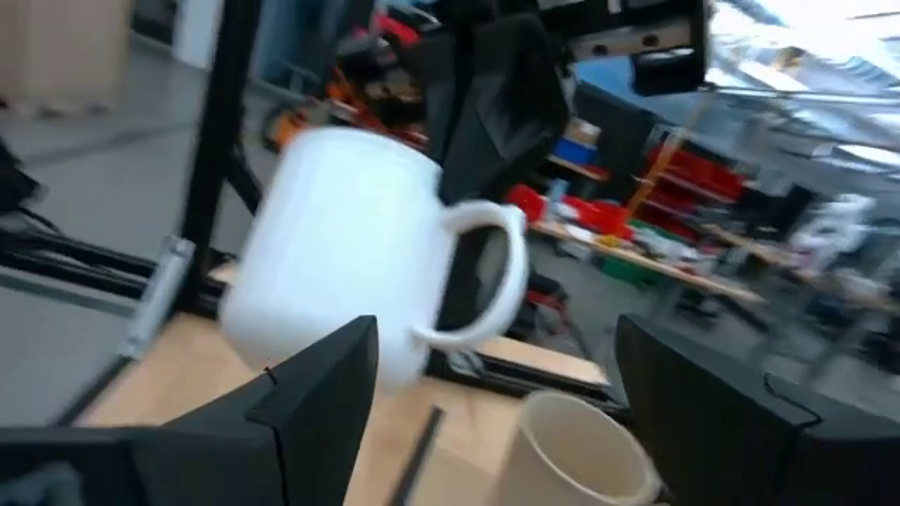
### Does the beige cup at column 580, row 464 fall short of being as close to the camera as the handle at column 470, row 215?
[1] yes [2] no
[1]

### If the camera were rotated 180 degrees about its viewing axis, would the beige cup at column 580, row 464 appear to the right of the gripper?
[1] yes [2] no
[2]

